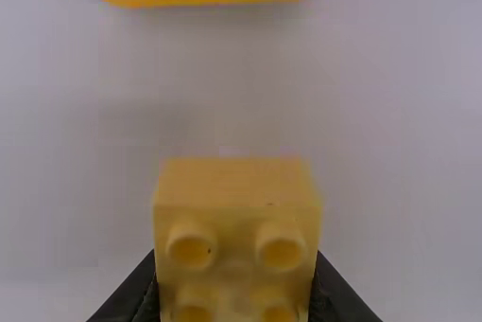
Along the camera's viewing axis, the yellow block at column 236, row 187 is 0.082 meters out.
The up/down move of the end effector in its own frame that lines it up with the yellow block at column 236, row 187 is 0.026 meters up.
